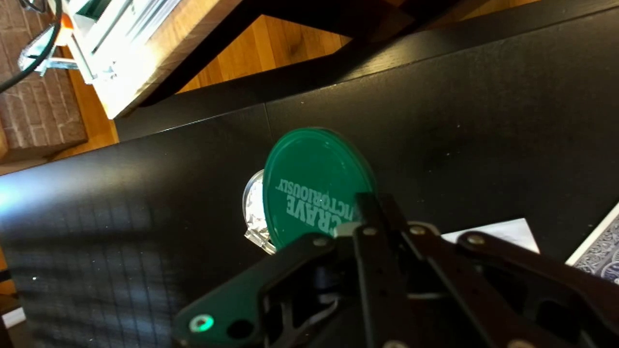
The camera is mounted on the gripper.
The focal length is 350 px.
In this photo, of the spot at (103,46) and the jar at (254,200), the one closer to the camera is the jar at (254,200).
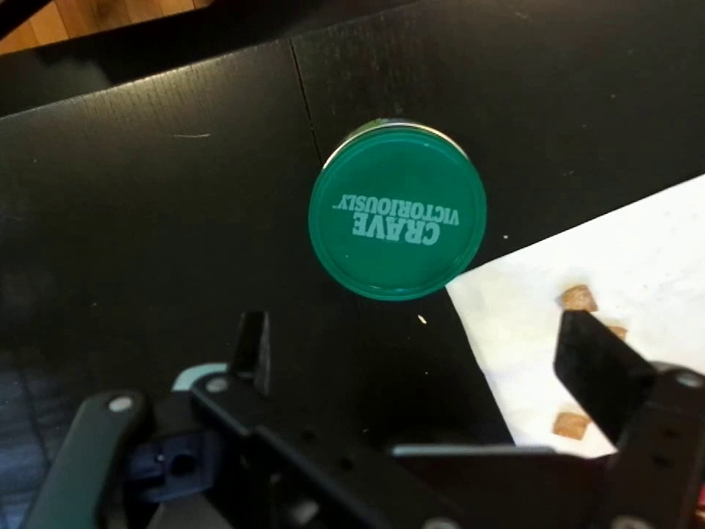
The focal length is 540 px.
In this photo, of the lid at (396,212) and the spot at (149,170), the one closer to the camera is the lid at (396,212).
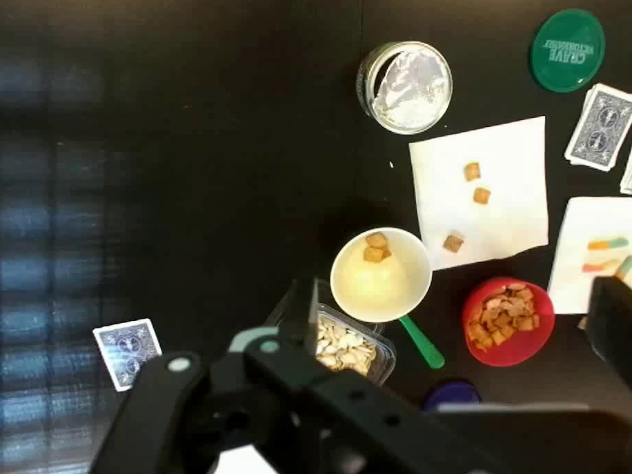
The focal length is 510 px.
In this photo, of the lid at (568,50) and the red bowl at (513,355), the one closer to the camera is the lid.
